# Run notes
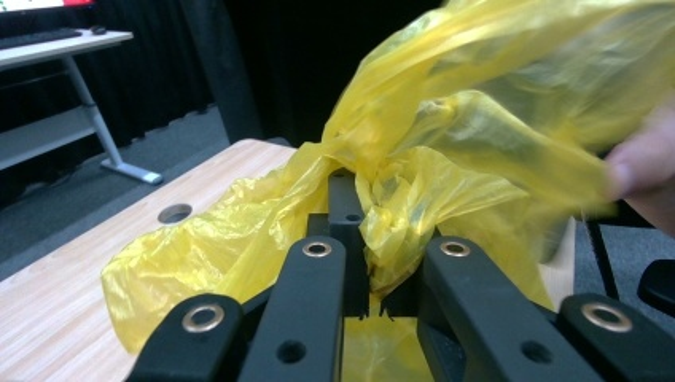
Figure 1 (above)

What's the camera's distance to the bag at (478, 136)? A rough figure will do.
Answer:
Approx. 105 mm.
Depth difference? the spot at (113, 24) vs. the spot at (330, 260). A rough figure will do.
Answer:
Approx. 1930 mm.
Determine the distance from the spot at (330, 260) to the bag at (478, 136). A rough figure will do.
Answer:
Approx. 63 mm.
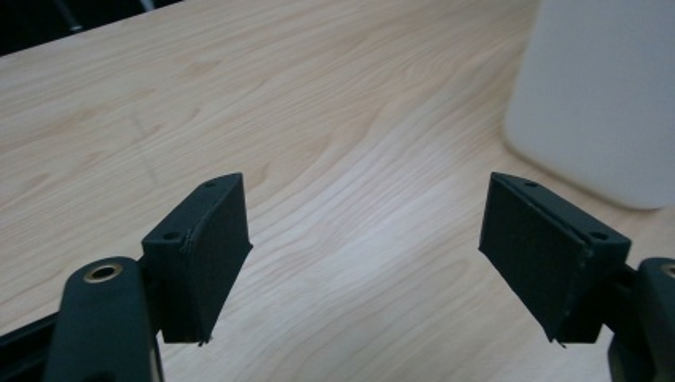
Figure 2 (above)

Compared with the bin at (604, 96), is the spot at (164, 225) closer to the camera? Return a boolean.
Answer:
True
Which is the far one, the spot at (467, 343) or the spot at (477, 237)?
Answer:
The spot at (477, 237).
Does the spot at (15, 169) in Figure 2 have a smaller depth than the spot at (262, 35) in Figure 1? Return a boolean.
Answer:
True
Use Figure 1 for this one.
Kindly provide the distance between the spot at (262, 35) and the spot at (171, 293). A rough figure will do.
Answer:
Approx. 1361 mm.
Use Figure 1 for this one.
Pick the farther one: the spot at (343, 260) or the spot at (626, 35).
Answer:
The spot at (626, 35).
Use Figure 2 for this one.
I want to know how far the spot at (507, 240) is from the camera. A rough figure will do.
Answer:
Approx. 93 mm.
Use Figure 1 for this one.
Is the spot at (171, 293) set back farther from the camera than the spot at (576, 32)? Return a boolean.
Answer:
True
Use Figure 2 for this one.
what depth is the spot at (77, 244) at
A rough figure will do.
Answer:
Approx. 205 mm.
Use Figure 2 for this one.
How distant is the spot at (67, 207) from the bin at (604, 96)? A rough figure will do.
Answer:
Approx. 318 mm.
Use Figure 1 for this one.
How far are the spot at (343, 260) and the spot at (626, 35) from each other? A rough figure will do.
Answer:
Approx. 110 mm.
